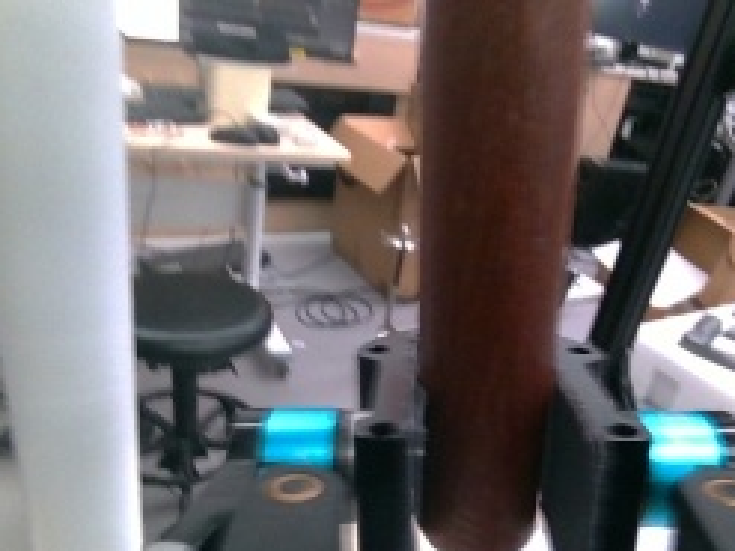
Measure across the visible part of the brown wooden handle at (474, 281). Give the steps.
Physical size ≈ 1.8 cm
Endpoints: (424, 281), (560, 281)
Apparent size = 560 - 424 = 136 px
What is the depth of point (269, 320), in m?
1.22
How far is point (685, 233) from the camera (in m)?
2.66
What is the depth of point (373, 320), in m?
2.24
